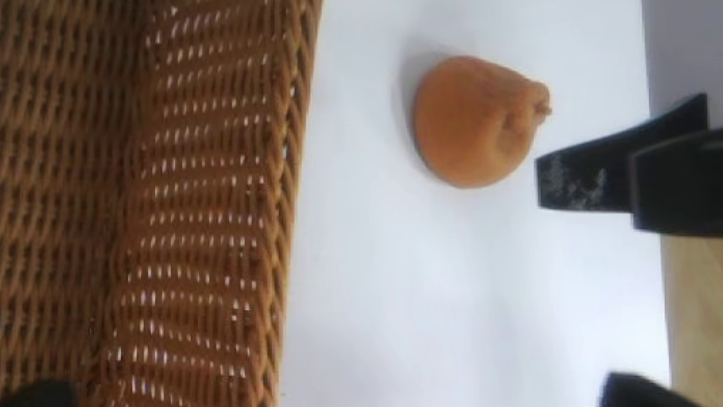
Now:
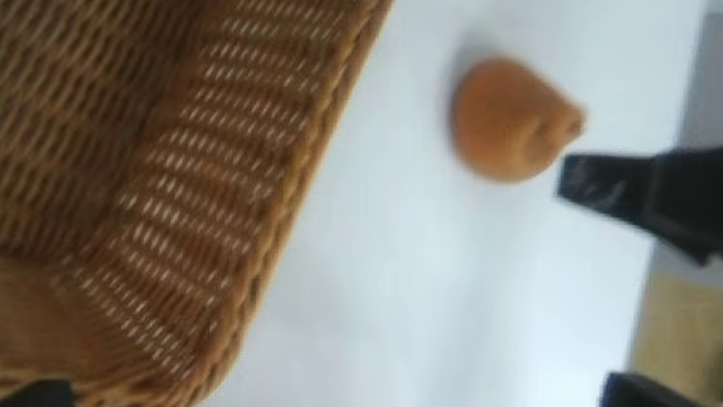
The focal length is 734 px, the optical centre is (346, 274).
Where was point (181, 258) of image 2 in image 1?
[183, 401]
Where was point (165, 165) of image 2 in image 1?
[140, 305]
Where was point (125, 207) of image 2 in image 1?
[114, 361]
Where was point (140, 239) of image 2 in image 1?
[138, 392]
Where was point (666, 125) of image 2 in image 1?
[632, 64]
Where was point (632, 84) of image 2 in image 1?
[585, 37]
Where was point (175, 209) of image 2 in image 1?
[162, 350]
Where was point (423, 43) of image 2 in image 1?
[363, 76]
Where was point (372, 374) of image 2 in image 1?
out of view
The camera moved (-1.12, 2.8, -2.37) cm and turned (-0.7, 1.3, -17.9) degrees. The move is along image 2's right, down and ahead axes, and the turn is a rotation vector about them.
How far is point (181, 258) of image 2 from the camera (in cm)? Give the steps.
Same point in image 1: (183, 401)
Lens distortion: small
Corrected for the turn = (183, 401) rotated by (0.7, -1.3, 17.9) degrees = (136, 334)
Disparity in y = 334 − 258 = 76 px
Pixels from centre = 334 − 274 = 60 px
Depth = (focal length × move down − pixels from centre × move ahead) / disparity = (734 × 2.8 − 60 × (-2.37)) / 76 = (2055.2 − (-142.2)) / 76 = 2197.4 / 76 = 28.9 cm
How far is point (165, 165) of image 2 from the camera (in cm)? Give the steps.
Same point in image 1: (140, 305)
Lens distortion: small
Corrected for the turn = (140, 305) rotated by (0.7, -1.3, 17.9) degrees = (124, 229)
Disparity in y = 229 − 165 = 64 px
Pixels from centre = 229 − 274 = -45 px
Depth = (focal length × move down − pixels from centre × move ahead) / disparity = (734 × 2.8 − (-45) × (-2.37)) / 64 = (2055.2 − 106.65) / 64 = 1948.55 / 64 = 30.4 cm
